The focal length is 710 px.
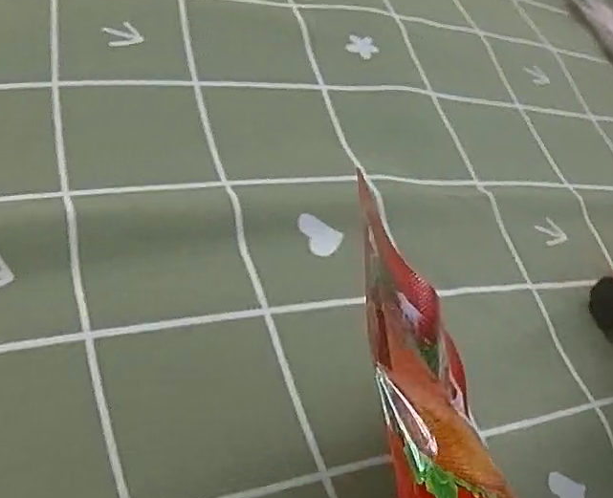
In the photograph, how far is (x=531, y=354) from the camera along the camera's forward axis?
221mm

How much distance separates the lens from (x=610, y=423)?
8.45 inches

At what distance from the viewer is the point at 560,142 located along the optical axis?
1.005 feet

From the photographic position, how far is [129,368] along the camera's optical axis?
17.4 centimetres

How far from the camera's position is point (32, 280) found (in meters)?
0.180

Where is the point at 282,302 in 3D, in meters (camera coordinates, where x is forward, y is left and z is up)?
(0.202, 0.007, -0.015)

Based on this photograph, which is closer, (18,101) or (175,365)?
(175,365)

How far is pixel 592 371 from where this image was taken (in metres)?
0.226

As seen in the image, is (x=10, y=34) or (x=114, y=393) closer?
(x=114, y=393)

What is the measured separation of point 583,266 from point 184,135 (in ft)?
0.504

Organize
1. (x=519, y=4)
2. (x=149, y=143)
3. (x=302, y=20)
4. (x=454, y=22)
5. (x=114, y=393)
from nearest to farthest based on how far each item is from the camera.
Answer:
(x=114, y=393)
(x=149, y=143)
(x=302, y=20)
(x=454, y=22)
(x=519, y=4)

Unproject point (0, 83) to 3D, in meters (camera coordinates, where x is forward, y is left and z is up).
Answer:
(0.216, 0.102, 0.057)

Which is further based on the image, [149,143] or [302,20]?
[302,20]

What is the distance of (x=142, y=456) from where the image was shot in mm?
162

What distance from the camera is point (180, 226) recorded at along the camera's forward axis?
20.6 centimetres

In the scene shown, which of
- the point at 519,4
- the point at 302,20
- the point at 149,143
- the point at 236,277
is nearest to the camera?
the point at 236,277

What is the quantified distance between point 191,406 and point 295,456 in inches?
1.14

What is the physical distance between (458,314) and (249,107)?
10.1cm

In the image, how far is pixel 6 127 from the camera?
0.206 m

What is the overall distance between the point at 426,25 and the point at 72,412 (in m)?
0.241

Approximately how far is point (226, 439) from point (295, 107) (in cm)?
12.9

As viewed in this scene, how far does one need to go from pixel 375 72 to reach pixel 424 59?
3.2 centimetres

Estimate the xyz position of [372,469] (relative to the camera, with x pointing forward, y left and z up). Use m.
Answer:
(0.178, -0.016, -0.057)
